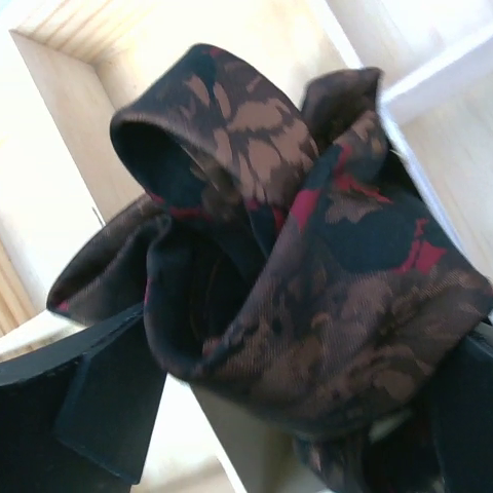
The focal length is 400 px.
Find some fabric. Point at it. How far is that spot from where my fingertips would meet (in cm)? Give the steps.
Where the fingertips would meet: pixel (290, 299), depth ≈ 14.9 cm
Fabric: pixel (306, 293), depth ≈ 9.3 cm
Forward = object depth − fingertip depth = 9.3 − 14.9 = -5.6 cm
Right of the fingertips ≈ 0.3 cm
Down from the fingertips ≈ -0.9 cm
Straight-line distance = √(forward² + right² + down²) = √((-5.6)² + 0.3² + (-0.9)²) = 5.7 cm
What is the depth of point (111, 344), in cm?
9.7
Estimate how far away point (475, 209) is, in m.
0.16
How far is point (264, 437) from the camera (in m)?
0.17
